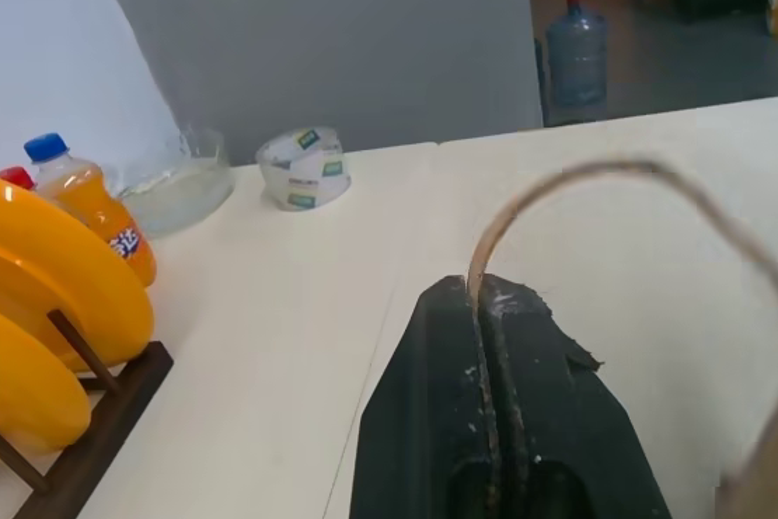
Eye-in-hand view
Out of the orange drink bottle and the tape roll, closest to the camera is the orange drink bottle.
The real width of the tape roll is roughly 0.09 m.
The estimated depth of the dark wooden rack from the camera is 0.34 m.
